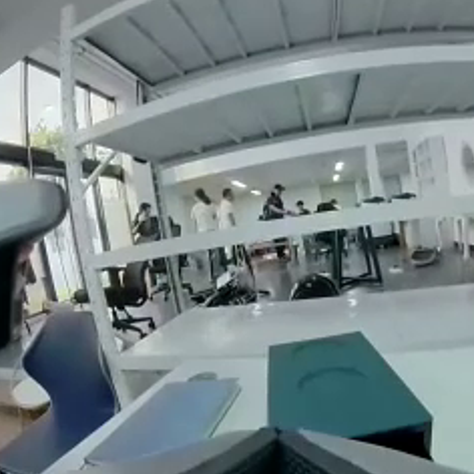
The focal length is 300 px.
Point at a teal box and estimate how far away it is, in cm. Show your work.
Position in the image: (348, 388)
Opposite edges: (268, 384), (406, 384)
Apparent size = 406 - 268 = 138 px
Actual size ≈ 15.4 cm
Distance = focal length * actual size / apparent size = 300 * 15.4 / 138 = 33.5 cm
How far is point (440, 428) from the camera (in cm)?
30.4
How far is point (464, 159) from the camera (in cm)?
352.3
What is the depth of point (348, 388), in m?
0.31
